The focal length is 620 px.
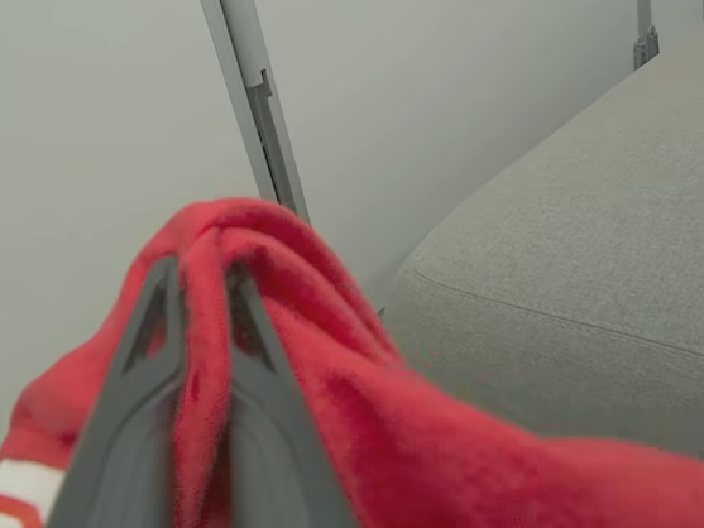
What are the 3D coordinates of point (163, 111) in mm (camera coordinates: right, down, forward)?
(-200, -165, 635)

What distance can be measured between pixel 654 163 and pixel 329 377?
57.8 cm

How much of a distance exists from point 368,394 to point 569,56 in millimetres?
1345

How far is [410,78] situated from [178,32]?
1.355 feet

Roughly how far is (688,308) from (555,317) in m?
0.082

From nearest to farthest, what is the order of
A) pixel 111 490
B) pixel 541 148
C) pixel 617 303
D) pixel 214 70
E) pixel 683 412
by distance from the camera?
pixel 111 490, pixel 683 412, pixel 617 303, pixel 214 70, pixel 541 148

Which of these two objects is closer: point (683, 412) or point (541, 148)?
point (683, 412)

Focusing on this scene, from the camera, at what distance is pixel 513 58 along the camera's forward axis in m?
1.152

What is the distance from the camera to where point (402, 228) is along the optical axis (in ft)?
3.307

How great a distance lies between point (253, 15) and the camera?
0.707m

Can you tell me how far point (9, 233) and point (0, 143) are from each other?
8.4cm

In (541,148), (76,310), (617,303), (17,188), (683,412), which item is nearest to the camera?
(683,412)

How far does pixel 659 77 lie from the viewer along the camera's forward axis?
0.790m

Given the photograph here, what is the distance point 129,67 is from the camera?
0.594m

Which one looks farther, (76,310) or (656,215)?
(76,310)

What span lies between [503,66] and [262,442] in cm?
115.4

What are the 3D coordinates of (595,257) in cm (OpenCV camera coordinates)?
(18.0, -0.6, 51.7)

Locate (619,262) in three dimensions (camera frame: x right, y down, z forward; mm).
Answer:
(192, -3, 503)

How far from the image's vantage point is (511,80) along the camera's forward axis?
1.154m

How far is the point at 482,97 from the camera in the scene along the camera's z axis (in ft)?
3.602

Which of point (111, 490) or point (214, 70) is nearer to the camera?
point (111, 490)

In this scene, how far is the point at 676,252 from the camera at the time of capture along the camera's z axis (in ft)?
1.616

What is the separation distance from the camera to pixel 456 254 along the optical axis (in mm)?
590
